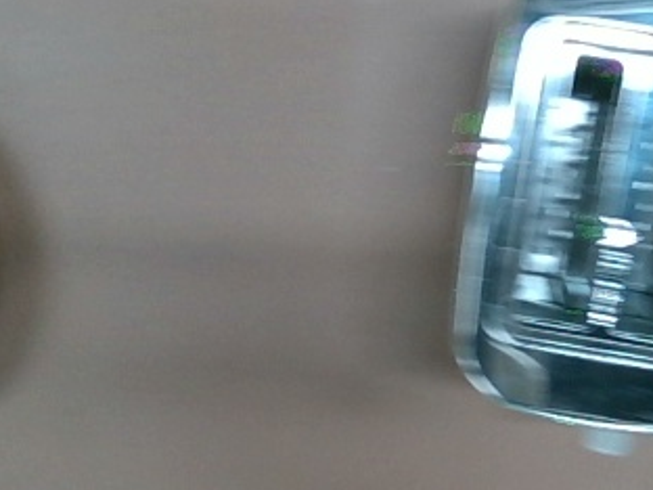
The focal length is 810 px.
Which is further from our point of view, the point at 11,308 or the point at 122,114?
the point at 11,308

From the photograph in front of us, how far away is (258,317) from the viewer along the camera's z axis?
2.106ft

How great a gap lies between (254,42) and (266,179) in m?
0.10

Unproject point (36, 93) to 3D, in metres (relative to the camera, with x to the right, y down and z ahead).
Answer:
(-0.215, -0.112, 0.657)

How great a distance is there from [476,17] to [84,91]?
0.30 metres

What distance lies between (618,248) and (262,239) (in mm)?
299

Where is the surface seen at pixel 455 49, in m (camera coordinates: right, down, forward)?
(0.093, -0.138, 0.585)

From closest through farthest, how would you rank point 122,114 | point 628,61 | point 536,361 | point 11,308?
1. point 628,61
2. point 536,361
3. point 122,114
4. point 11,308

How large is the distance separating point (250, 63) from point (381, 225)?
15.1 centimetres

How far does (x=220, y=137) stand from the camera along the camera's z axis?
63.0 centimetres

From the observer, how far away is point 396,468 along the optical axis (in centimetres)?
63.4

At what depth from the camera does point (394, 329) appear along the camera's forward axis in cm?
62.0

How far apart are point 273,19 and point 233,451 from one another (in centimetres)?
33.5

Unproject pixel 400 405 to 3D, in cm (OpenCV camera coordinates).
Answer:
(5.8, 12.6, 62.6)

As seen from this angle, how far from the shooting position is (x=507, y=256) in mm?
420

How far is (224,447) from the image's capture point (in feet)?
2.17

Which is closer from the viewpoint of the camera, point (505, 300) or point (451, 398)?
point (505, 300)

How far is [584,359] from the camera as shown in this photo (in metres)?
0.41

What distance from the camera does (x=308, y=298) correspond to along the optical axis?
24.85 inches

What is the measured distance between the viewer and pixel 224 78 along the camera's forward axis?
0.62m

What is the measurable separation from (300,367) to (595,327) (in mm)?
282

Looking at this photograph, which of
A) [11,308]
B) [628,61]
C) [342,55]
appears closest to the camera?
[628,61]
